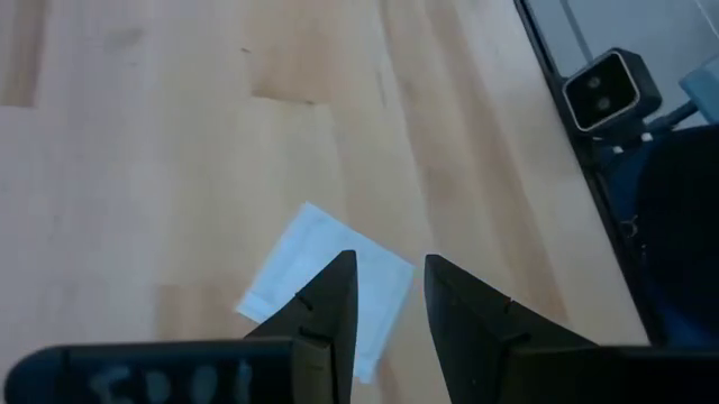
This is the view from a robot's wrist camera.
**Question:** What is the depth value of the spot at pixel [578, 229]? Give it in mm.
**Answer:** 241

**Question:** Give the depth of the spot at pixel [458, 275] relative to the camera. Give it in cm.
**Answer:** 8.9

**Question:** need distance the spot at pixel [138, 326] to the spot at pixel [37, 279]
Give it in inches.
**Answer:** 1.5

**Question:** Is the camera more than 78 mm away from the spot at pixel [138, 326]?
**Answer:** yes

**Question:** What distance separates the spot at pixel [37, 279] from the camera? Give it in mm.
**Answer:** 129

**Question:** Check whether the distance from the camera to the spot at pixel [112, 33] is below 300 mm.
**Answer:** yes

